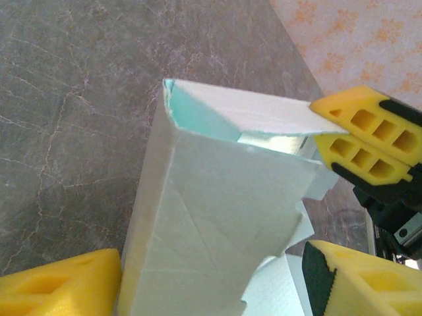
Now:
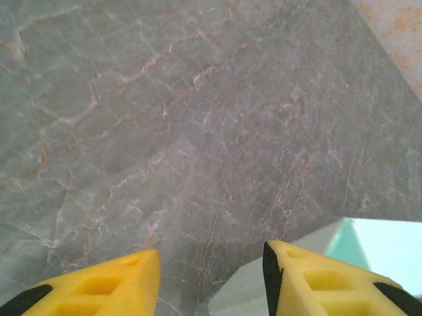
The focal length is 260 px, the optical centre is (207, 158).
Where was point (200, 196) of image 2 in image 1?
[32, 71]
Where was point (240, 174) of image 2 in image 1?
[99, 55]
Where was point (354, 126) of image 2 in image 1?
[235, 39]
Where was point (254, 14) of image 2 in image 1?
out of view
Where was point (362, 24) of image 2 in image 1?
out of view
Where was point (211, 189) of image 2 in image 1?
[51, 65]
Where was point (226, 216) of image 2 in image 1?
[81, 103]
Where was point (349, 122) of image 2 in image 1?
[230, 33]
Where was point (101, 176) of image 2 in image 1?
out of view
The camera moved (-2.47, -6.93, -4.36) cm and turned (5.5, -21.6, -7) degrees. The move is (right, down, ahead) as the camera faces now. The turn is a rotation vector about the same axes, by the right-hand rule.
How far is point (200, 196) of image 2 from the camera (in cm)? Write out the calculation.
In image 1: (32, 71)
Lens distortion: small
Without the rotation = (32, 71) rotated by (-5.5, 21.6, 7) degrees = (161, 97)
Shift in y = 97 − 196 = -99 px
Pixels from centre = 97 − 158 = -61 px
Depth = (focal length × move down − pixels from centre × move ahead) ÷ shift = (260 × (-6.93) − (-61) × (-4.36)) ÷ (-99) = (-1801.8 − 265.96) ÷ (-99) = -2067.76 ÷ (-99) = 20.9 cm
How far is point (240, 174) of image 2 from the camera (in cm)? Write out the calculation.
In image 1: (99, 55)
Lens distortion: small
Without the rotation = (99, 55) rotated by (-5.5, 21.6, 7) degrees = (214, 84)
Shift in y = 84 − 174 = -90 px
Pixels from centre = 84 − 158 = -74 px
Depth = (focal length × move down − pixels from centre × move ahead) ÷ shift = (260 × (-6.93) − (-74) × (-4.36)) ÷ (-90) = (-1801.8 − 322.64) ÷ (-90) = -2124.44 ÷ (-90) = 23.6 cm
